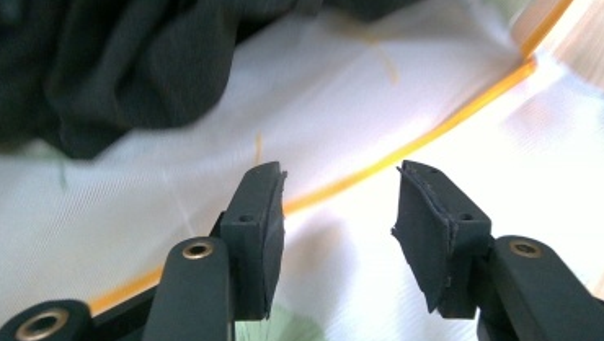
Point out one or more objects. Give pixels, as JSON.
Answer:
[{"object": "dark grey garment", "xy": [108, 62]}]

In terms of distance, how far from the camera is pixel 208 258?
0.069 meters

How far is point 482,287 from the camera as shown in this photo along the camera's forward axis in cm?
6.8

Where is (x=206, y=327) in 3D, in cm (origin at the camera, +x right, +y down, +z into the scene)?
(-1.4, 2.4, 5.4)

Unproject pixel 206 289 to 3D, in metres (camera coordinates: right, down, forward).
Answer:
(-0.016, 0.021, 0.061)

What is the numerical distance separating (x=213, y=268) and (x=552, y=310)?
2.16 inches

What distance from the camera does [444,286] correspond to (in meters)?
0.071

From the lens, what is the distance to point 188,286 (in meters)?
0.062

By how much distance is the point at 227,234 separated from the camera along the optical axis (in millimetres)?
74

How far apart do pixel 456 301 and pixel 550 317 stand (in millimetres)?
25

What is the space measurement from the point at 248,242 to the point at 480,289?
4.7 centimetres

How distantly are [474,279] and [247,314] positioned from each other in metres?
0.048

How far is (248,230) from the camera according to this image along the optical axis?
7.4cm

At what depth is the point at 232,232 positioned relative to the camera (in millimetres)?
74

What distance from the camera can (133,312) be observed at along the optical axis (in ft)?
0.214
